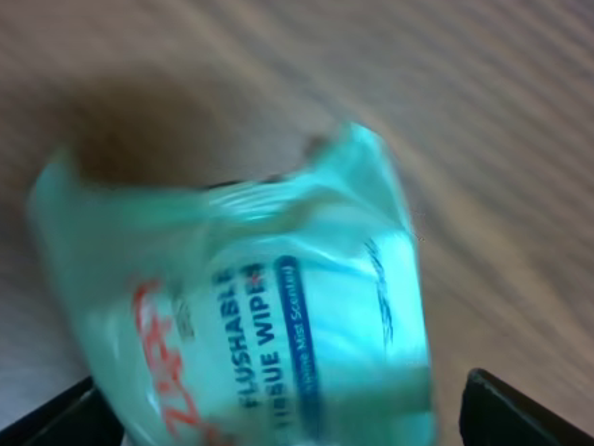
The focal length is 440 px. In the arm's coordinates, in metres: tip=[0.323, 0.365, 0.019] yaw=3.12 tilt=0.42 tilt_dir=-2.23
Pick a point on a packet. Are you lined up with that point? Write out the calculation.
Packet: pixel (236, 287)
Going straight down, the gripper lands at: (290, 392)
Offset right in the image ≈ -0.013 m
Offset up in the image ≈ 0.026 m
Image right, in the arm's axes = (cos(yaw), sin(yaw)) = (cos(3.12), sin(3.12)) = (-1.000, 0.022)
Image up, in the arm's axes = (-sin(yaw), cos(yaw)) = (-0.022, -1.000)
Move = offset right × image right + offset up × image up = -0.013 × (-1.000, 0.022) + 0.026 × (-0.022, -1.000) = (0.012, -0.026) m
Goal = tip + move = (0.323, 0.365) + (0.012, -0.026) = (0.335, 0.339) m
Length of the move = √(0.012² + (-0.026)²) = 0.029 m
Lined up (within 0.02 m)? 0.029 ≥ 0.02, so no
